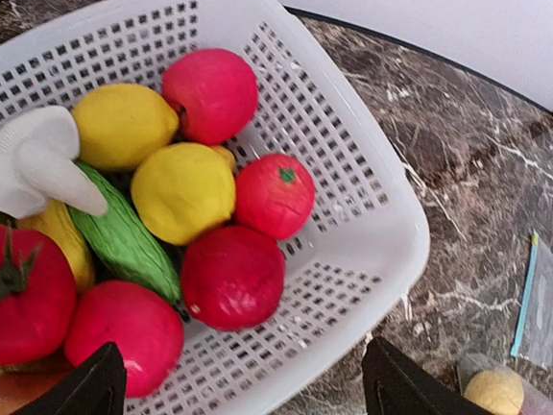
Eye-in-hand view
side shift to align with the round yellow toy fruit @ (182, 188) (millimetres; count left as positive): +37
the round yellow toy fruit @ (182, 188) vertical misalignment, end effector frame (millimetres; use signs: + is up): +3
